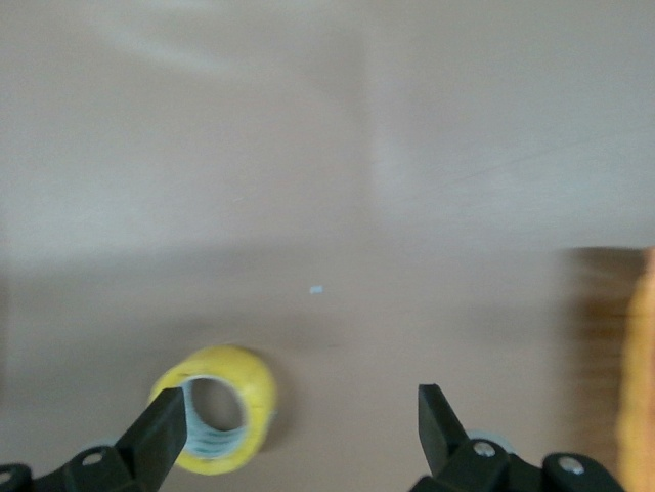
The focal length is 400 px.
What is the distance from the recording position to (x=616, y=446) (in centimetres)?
36.8

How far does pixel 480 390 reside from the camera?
0.393 m

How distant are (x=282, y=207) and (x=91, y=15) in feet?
0.948

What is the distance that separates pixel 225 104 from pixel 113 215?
169 mm

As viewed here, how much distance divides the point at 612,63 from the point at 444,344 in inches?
12.37

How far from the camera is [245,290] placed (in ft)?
1.347

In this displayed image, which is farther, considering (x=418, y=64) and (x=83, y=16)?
(x=83, y=16)

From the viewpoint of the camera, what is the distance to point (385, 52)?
391 mm

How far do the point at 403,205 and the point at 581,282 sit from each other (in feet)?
0.610

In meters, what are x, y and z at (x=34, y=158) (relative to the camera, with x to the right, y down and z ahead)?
(-0.321, -0.097, 0.426)

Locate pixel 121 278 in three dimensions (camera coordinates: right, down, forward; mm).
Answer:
(-223, 33, 422)

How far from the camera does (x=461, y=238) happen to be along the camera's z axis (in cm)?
39.1

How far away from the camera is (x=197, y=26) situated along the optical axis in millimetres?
406

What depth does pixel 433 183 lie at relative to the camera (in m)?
0.391

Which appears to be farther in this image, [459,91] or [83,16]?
[83,16]

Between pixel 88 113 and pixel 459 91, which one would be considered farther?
pixel 88 113

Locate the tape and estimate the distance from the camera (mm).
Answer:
(257, 394), 356 mm

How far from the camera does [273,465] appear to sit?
414mm
